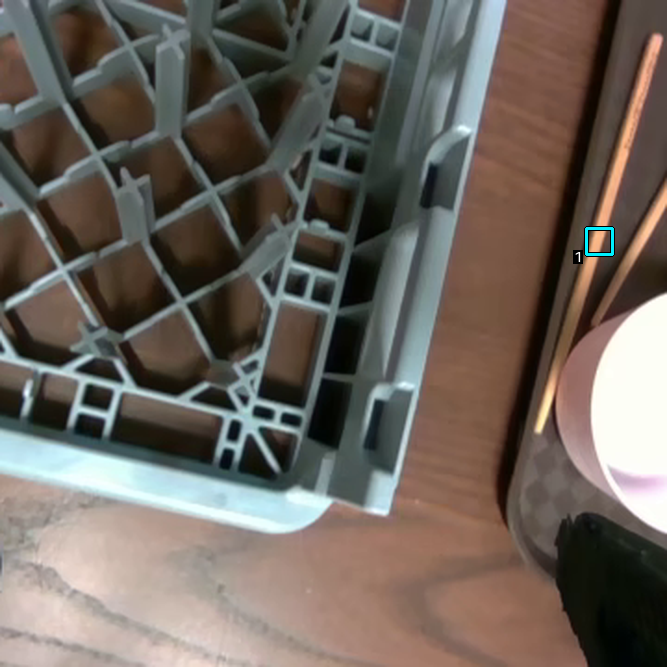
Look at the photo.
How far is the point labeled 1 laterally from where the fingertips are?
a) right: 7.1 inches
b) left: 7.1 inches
a)
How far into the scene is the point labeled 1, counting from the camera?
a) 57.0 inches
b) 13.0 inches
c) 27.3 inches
b)
